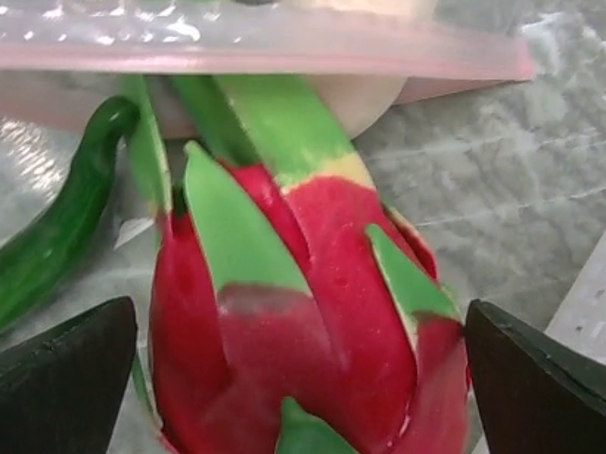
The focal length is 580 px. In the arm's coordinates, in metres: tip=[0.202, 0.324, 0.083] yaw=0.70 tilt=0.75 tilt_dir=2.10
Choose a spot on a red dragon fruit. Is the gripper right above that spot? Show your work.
Red dragon fruit: pixel (308, 366)
Going straight down, the gripper lands at: (297, 313)
Offset right in the picture ≈ 0.000 m
Offset up in the picture ≈ -0.005 m
Picture right, in the arm's axes = (cos(yaw), sin(yaw)) = (cos(0.70), sin(0.70)) = (0.765, 0.644)
Picture up, in the arm's axes = (-sin(yaw), cos(yaw)) = (-0.644, 0.765)
Move = offset right × picture right + offset up × picture up = 0.000 × (0.765, 0.644) + (-0.005) × (-0.644, 0.765) = (0.003, -0.004) m
Target = tip + move = (0.202, 0.324) + (0.003, -0.004) = (0.205, 0.320) m
Length of the move = √(0.003² + (-0.004)²) = 0.005 m
Lined up (within 0.02 m)? 0.005 < 0.02, so yes
